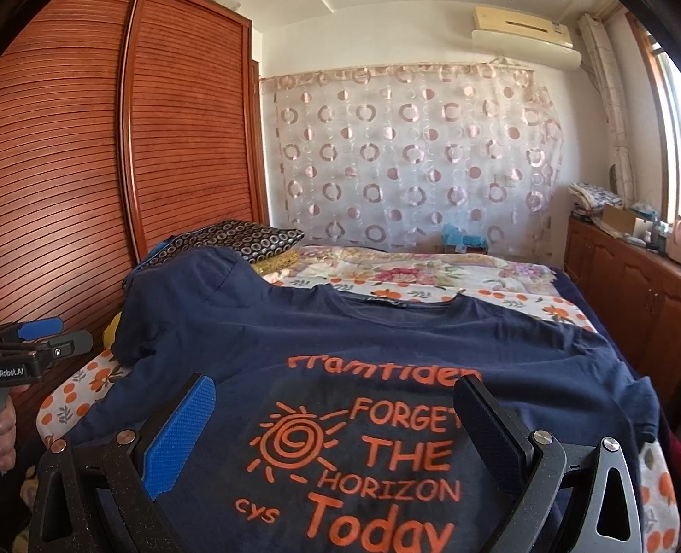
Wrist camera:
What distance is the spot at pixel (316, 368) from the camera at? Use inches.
Close to 10.7 in.
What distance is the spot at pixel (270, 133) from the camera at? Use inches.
Close to 83.4 in.
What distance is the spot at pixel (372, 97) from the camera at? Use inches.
Close to 71.4 in.
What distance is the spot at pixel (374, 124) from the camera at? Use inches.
Close to 74.2 in.
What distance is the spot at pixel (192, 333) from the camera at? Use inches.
Close to 12.5 in.
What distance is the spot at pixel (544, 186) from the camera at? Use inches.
Close to 63.4 in.
